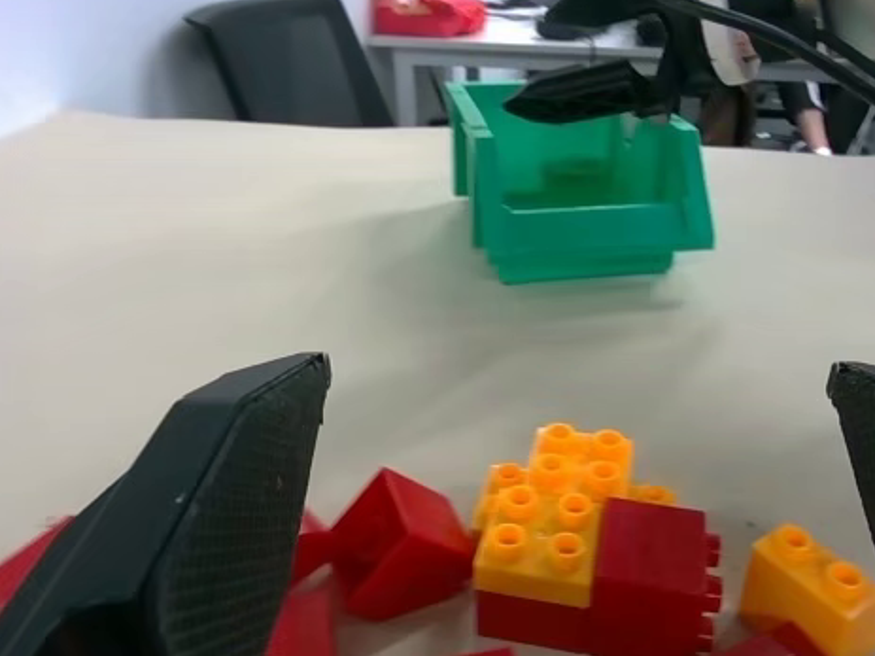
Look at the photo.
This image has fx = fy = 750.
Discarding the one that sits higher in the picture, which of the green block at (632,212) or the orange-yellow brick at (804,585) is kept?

the orange-yellow brick

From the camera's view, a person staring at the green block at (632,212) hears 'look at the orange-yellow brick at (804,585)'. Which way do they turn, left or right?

right

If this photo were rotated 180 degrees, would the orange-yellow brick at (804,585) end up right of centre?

no

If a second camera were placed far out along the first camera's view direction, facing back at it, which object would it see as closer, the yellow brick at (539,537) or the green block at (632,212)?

the green block

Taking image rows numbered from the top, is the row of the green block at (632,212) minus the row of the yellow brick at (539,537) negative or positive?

negative

